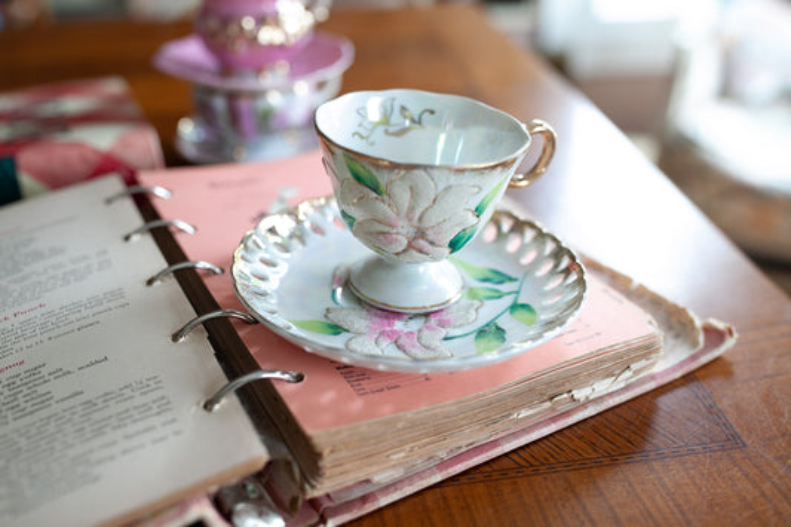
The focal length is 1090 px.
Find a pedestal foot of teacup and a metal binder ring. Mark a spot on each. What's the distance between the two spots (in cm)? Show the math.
Pedestal foot of teacup: pixel (405, 284), depth ≈ 42.3 cm
Metal binder ring: pixel (247, 380), depth ≈ 37.5 cm
Gap across the image ≈ 6.4 cm
Depth gap = 42.3 − 37.5 = 4.8 cm
Straight-line distance = √(gap across the image² + depth gap²) = √(6.4² + 4.8²) = 8.0 cm
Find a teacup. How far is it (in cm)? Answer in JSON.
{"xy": [419, 184], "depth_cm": 39.2}
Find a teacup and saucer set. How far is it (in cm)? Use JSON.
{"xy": [413, 241], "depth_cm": 41.0}
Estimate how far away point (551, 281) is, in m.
0.433
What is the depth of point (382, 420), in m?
0.370
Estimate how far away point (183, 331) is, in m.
0.403
